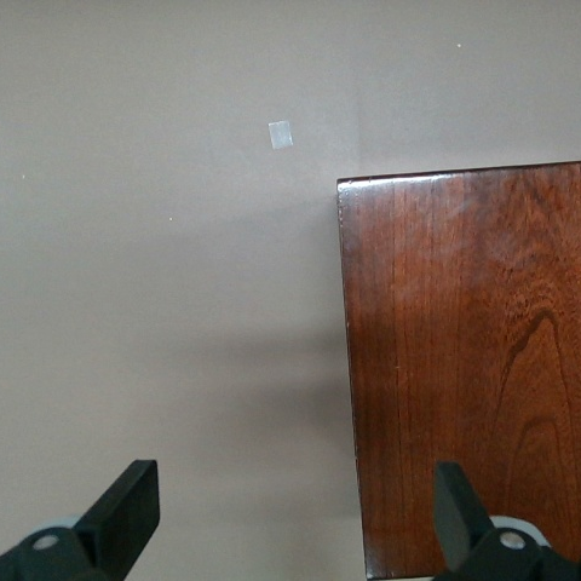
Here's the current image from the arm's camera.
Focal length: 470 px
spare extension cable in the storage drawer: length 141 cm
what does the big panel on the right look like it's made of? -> It looks like polished wood with a visible grain.
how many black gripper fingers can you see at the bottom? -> There are two black gripper fingers.
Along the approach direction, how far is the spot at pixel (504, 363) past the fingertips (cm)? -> 21.1 cm
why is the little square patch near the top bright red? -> It isn't red, the little square patch is a pale whitish color.
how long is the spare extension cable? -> 141 cm
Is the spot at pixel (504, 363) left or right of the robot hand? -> Right
